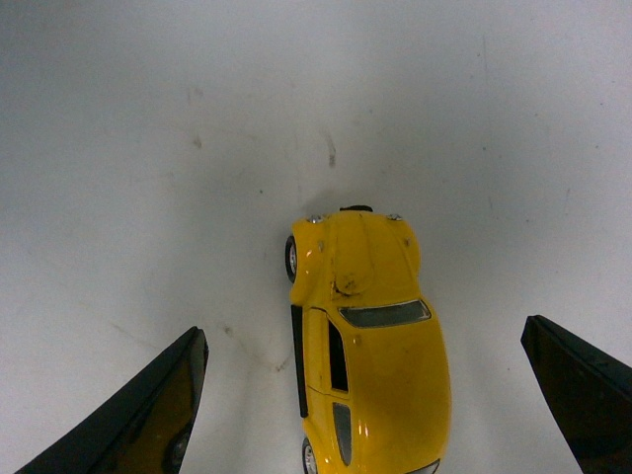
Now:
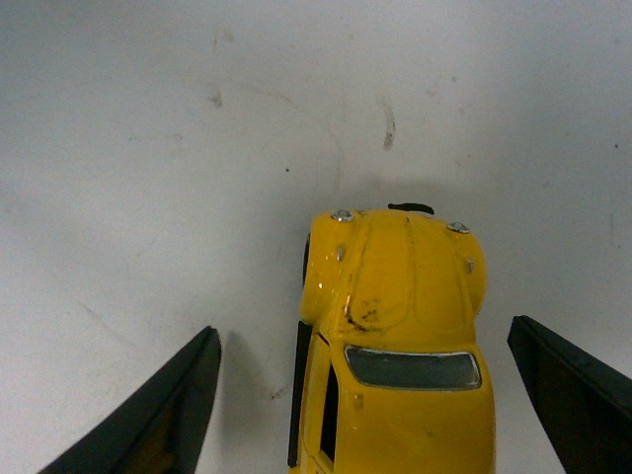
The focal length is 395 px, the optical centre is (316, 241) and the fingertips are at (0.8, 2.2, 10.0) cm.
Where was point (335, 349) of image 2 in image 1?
[331, 312]
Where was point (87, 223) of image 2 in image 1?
[104, 254]
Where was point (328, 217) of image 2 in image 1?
[305, 221]
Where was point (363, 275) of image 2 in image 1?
[340, 257]
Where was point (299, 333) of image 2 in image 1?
[292, 314]
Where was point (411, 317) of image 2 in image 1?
[377, 282]
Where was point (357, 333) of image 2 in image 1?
[344, 298]
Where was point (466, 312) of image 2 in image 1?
[411, 273]
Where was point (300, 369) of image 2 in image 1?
[298, 341]
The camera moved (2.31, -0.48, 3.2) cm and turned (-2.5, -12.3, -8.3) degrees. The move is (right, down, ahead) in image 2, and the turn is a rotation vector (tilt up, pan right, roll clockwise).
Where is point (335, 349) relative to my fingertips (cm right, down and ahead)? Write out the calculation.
Same point in image 1: (331, 312)
Lens distortion: small
Corrected for the turn = (331, 312) rotated by (2.5, 12.3, 8.3) degrees = (408, 304)
Disparity in x = 408 − 335 = 73 px
Pixels from centre = 408 − 316 = 92 px
Depth = (focal length × move right − pixels from centre × move ahead) ÷ disparity = (395 × 2.31 − 92 × 3.2) ÷ 73 = (912.45 − 294.4) ÷ 73 = 618.05 ÷ 73 = 8.5 cm
Right of the camera = (x − centre x) × depth ÷ focal length = (335 − 316) × 8.5 ÷ 395 = 0.4 cm
Down from the camera = (y − centre y) × depth ÷ focal length = (349 − 241) × 8.5 ÷ 395 = 2.3 cm
Offset = (right, down, depth) − fingertips = (0.4, 2.3, 8.5) − (0.8, 2.2, 10.0) = (-0.4, 0.1, -1.5) cm
Between the fingers? yes
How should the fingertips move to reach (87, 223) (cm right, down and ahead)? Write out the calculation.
Same point in image 1: (104, 254)
Lens distortion: small
Corrected for the turn = (104, 254) rotated by (2.5, 12.3, 8.3) degrees = (204, 214)
Disparity in x = 204 − 87 = 117 px
Pixels from centre = 204 − 316 = -112 px
Depth = (focal length × move right − pixels from centre × move ahead) ÷ disparity = (395 × 2.31 − (-112) × 3.2) ÷ 117 = (912.45 − (-358.4)) ÷ 117 = 1270.85 ÷ 117 = 10.9 cm
Right of the camera = (x − centre x) × depth ÷ focal length = (87 − 316) × 10.9 ÷ 395 = -6.3 cm
Down from the camera = (y − centre y) × depth ÷ focal length = (223 − 241) × 10.9 ÷ 395 = -0.5 cm
Offset = (right, down, depth) − fingertips = (-6.3, -0.5, 10.9) − (0.8, 2.2, 10.0) = (-7.1, -2.7, 0.9) cm
Between the fingers? no
